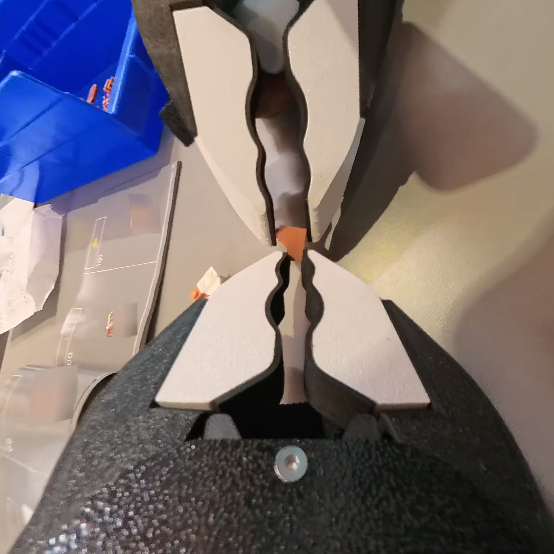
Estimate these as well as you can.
Is the spot at pixel x=244, y=421 further away from the camera than the spot at pixel x=267, y=271?
No.
Is the spot at pixel x=365, y=24 further away from the camera than the spot at pixel x=151, y=161?
No.
Estimate the true distance between the spot at pixel x=523, y=51 and the spot at pixel x=395, y=298. Use mm. Number only.
130
how far between the spot at pixel x=247, y=91 and the spot at pixel x=267, y=271
Use mm. Number only.
71
